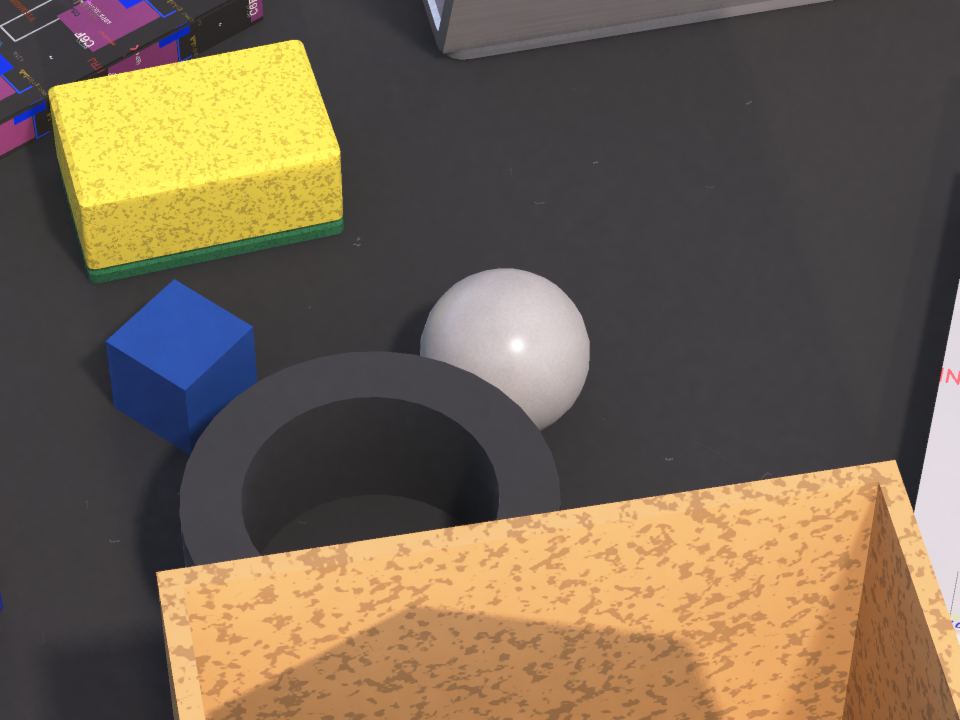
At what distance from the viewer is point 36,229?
1.105 meters

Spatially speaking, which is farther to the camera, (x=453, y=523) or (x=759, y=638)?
(x=453, y=523)

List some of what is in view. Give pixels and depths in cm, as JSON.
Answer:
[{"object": "ball", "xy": [513, 339], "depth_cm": 100.9}]

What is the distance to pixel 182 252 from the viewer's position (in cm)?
109.0

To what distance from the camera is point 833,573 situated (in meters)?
0.914

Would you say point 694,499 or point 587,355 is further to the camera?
point 587,355

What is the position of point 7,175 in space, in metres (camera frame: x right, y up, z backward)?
(-0.160, 0.063, -1.121)

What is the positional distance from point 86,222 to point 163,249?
31 mm

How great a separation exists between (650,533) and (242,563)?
0.109 m

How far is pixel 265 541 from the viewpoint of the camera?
40.06 inches

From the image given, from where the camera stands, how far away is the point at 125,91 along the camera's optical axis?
1.090m

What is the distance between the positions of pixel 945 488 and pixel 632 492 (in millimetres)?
98

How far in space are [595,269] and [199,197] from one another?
13.3 centimetres

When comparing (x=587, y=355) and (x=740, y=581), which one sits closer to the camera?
(x=740, y=581)

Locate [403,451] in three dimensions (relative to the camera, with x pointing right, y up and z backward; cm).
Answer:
(-2.3, -2.8, -101.5)

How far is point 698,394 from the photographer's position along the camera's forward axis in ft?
3.476

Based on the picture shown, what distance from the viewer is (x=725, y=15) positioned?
1.167 metres

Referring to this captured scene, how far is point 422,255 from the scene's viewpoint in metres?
1.098
